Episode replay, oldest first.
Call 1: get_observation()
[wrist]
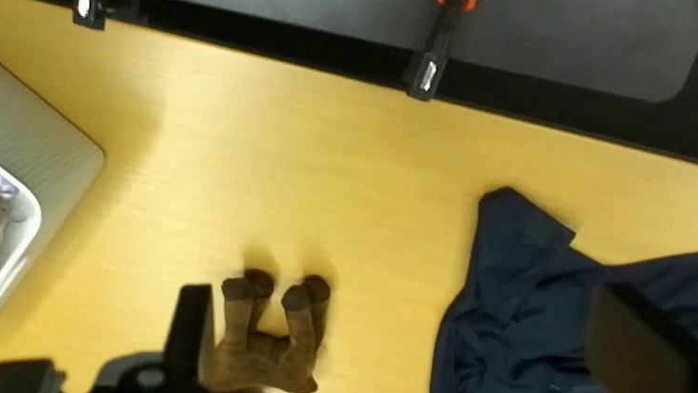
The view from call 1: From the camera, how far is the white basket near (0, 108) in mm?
~585 mm
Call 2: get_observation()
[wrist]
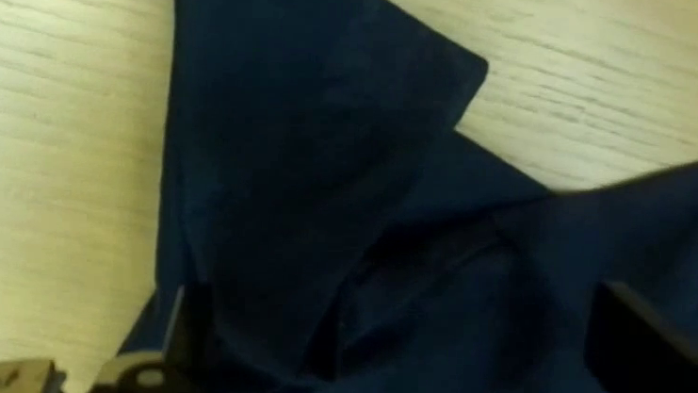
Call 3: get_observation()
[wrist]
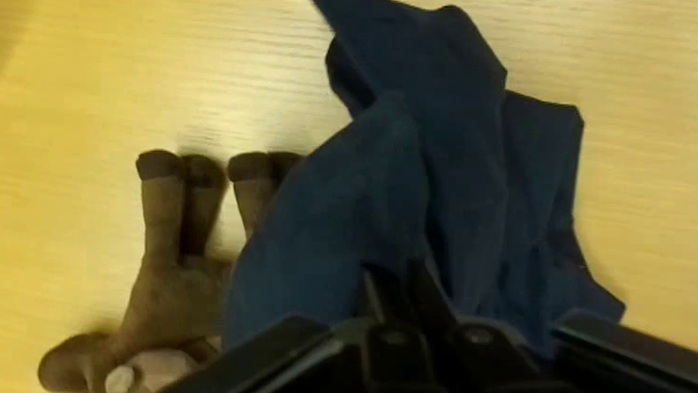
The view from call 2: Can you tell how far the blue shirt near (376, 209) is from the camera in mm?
~212 mm
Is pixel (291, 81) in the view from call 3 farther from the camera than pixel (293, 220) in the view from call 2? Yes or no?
yes
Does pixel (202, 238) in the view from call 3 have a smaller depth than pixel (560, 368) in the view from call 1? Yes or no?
yes
